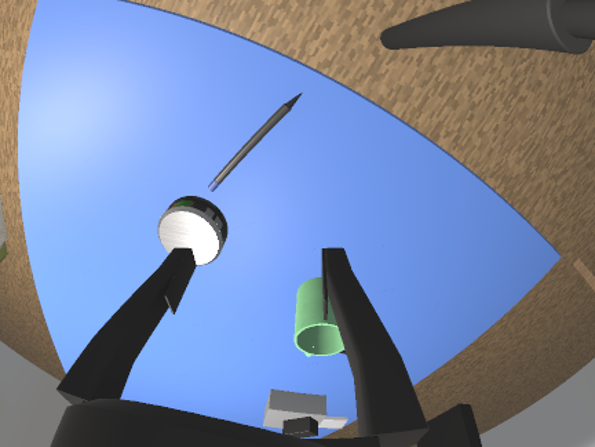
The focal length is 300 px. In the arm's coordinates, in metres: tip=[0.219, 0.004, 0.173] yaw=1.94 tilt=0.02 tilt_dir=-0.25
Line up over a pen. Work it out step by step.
Pen: pixel (252, 142)
Spot straight below the gripper: (287, 144)
Offset right in the image: about -0.036 m
Offset up in the image: about 0.005 m
Image right, in the arm's axes = (cos(yaw), sin(yaw)) = (cos(1.94), sin(1.94)) = (-0.361, 0.933)
Image up, in the arm's axes = (-sin(yaw), cos(yaw)) = (-0.933, -0.361)
Move = offset right * image right + offset up * image up = -0.036 * (-0.361, 0.933) + 0.005 * (-0.933, -0.361) = (0.008, -0.035) m
New position = tip + move = (0.219, 0.004) + (0.008, -0.035) = (0.227, -0.031) m
Distance to move = sqrt(0.008^2 + (-0.035)^2) = 0.036 m
Already lined up (within 0.02 m)? 0.036 >= 0.02, so no
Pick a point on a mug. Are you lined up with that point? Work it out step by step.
Mug: pixel (313, 315)
Spot straight below the gripper: (287, 144)
Offset right in the image: about 0.027 m
Offset up in the image: about -0.185 m
Image right, in the arm's axes = (cos(yaw), sin(yaw)) = (cos(1.94), sin(1.94)) = (-0.361, 0.933)
Image up, in the arm's axes = (-sin(yaw), cos(yaw)) = (-0.933, -0.361)
Move = offset right * image right + offset up * image up = 0.027 * (-0.361, 0.933) + (-0.185) * (-0.933, -0.361) = (0.163, 0.092) m
New position = tip + move = (0.219, 0.004) + (0.163, 0.092) = (0.382, 0.096) m
Distance to move = sqrt(0.163^2 + 0.092^2) = 0.187 m
Lined up (within 0.02 m)? 0.187 >= 0.02, so no
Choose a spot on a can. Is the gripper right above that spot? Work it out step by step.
Can: pixel (193, 228)
Spot straight below the gripper: (287, 144)
Offset right in the image: about -0.109 m
Offset up in the image: about -0.082 m
Image right, in the arm's axes = (cos(yaw), sin(yaw)) = (cos(1.94), sin(1.94)) = (-0.361, 0.933)
Image up, in the arm's axes = (-sin(yaw), cos(yaw)) = (-0.933, -0.361)
Move = offset right * image right + offset up * image up = -0.109 * (-0.361, 0.933) + (-0.082) * (-0.933, -0.361) = (0.116, -0.072) m
New position = tip + move = (0.219, 0.004) + (0.116, -0.072) = (0.335, -0.068) m
Distance to move = sqrt(0.116^2 + (-0.072)^2) = 0.137 m
Lined up (within 0.02 m)? 0.137 >= 0.02, so no
